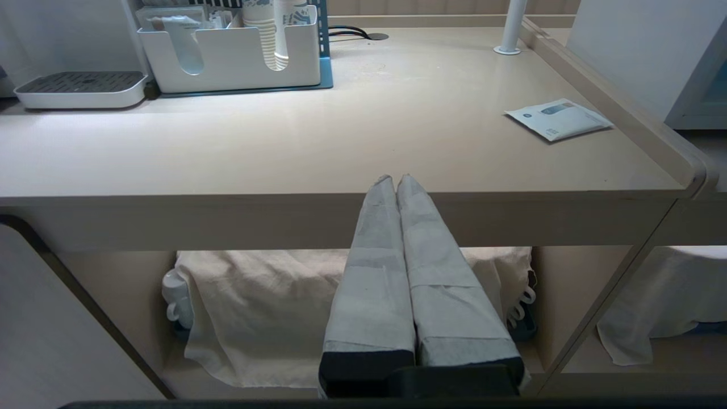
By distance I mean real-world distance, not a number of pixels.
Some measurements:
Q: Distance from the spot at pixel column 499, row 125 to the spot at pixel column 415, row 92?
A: about 16.5 centimetres
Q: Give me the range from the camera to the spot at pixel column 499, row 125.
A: about 54.8 centimetres
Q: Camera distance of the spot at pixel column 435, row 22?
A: about 93.7 centimetres
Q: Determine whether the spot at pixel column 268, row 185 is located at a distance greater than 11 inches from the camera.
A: yep
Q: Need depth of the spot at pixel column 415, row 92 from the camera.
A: about 64.0 centimetres
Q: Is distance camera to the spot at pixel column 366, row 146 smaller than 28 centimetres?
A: nope
